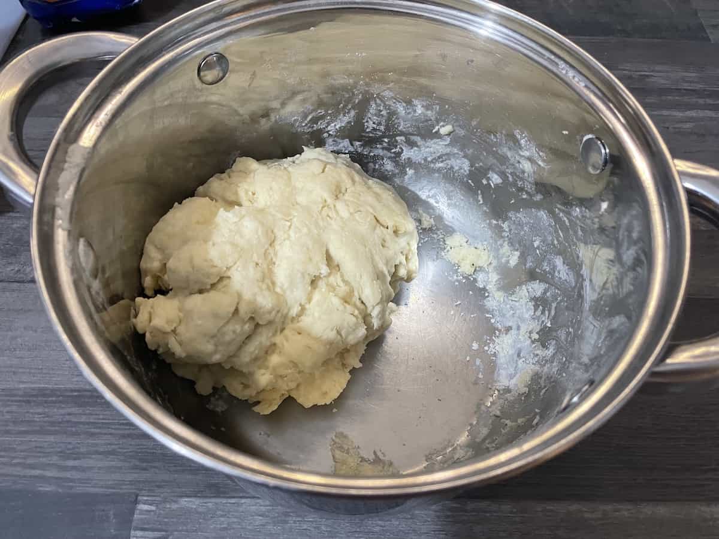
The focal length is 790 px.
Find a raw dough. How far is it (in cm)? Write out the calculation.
Location: (275, 277)
Edges: (152, 348), (402, 202)
Apparent size = sqrt((402 - 152)^2 + (348 - 202)^2) = 290 px
Actual size: about 11.3 cm
Distance from the camera = focal length * actual size / apparent size = 790 * 11.3 / 290 = 30.8 cm
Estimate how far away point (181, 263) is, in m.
0.296
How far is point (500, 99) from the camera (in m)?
0.323
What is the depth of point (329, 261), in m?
0.315
